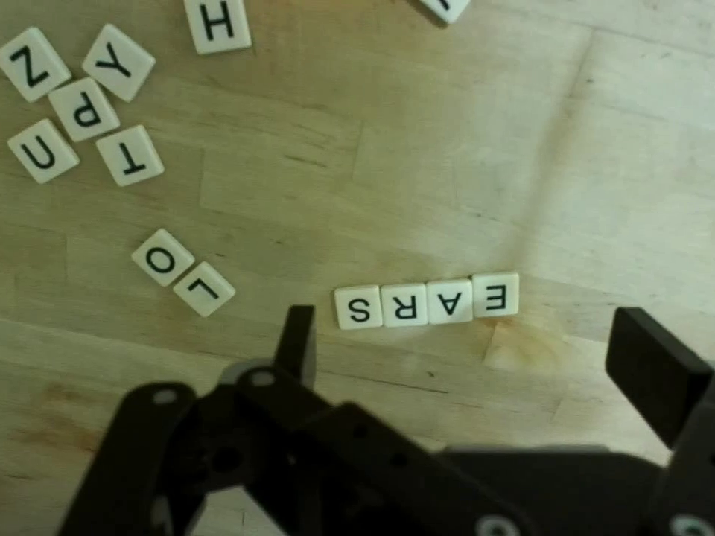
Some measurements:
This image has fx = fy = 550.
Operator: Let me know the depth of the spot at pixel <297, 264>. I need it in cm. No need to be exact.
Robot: 22
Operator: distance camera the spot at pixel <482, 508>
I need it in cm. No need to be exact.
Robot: 7
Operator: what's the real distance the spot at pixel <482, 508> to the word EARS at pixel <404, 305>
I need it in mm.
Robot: 156
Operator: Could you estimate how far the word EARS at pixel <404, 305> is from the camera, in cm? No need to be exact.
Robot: 23
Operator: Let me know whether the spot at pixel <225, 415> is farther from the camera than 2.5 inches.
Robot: Yes.
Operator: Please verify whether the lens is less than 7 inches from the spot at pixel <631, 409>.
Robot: No.
